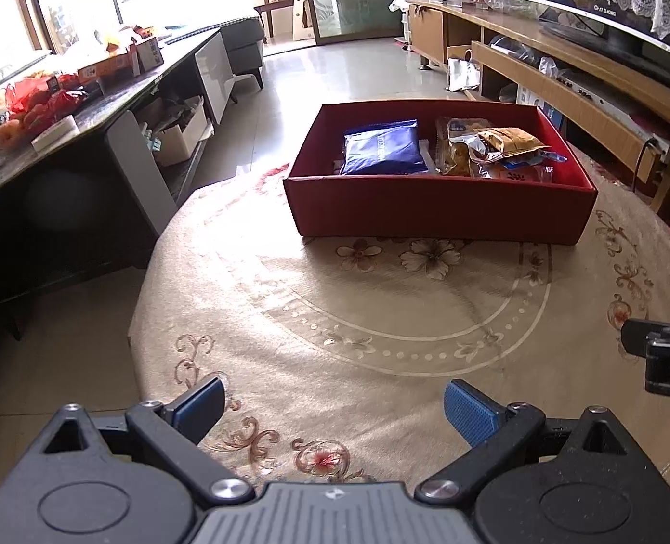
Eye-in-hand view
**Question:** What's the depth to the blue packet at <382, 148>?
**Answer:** The blue packet at <382, 148> sits about 0.317 m away.

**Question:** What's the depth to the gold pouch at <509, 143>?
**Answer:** The gold pouch at <509, 143> sits about 0.290 m away.

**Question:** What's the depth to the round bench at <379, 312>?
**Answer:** The round bench at <379, 312> sits about 0.284 m away.

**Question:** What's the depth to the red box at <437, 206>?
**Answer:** The red box at <437, 206> sits about 0.297 m away.

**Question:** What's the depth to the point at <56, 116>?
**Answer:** The point at <56, 116> sits about 0.576 m away.

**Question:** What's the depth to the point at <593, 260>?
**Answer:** The point at <593, 260> sits about 0.285 m away.

